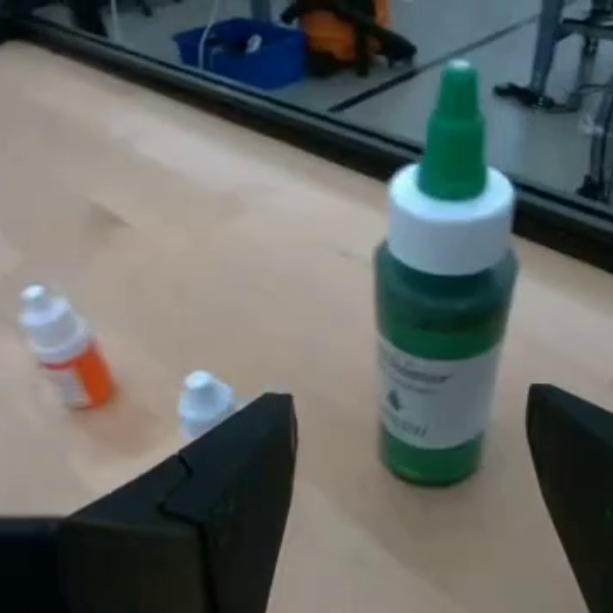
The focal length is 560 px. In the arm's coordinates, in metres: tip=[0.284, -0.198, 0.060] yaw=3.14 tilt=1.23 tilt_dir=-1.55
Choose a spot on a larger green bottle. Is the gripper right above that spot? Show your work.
Larger green bottle: pixel (447, 309)
Where the gripper would land: (414, 568)
Offset right in the image: about 0.009 m
Offset up in the image: about 0.027 m
Image right, in the arm's axes = (cos(yaw), sin(yaw)) = (cos(3.14), sin(3.14)) = (-1.000, 0.002)
Image up, in the arm's axes = (-sin(yaw), cos(yaw)) = (-0.002, -1.000)
Move = offset right * image right + offset up * image up = 0.009 * (-1.000, 0.002) + 0.027 * (-0.002, -1.000) = (-0.009, -0.027) m
Goal = tip + move = (0.284, -0.198) + (-0.009, -0.027) = (0.275, -0.225) m
Distance to move = sqrt((-0.009)^2 + (-0.027)^2) = 0.028 m
Lined up (within 0.02 m)? 0.028 >= 0.02, so no
